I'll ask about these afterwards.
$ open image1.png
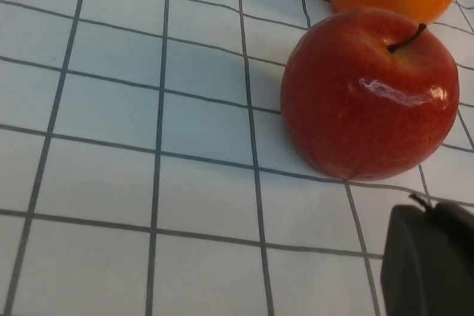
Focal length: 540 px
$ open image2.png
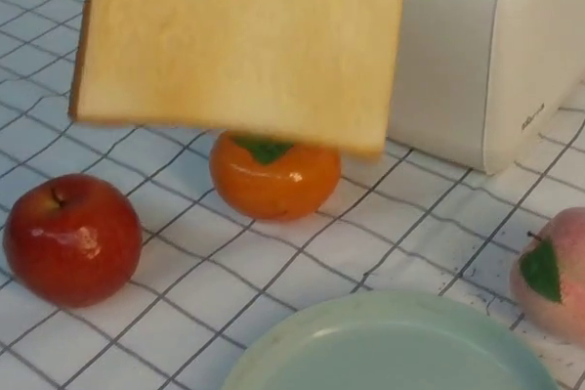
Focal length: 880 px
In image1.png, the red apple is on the right.
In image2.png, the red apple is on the left.
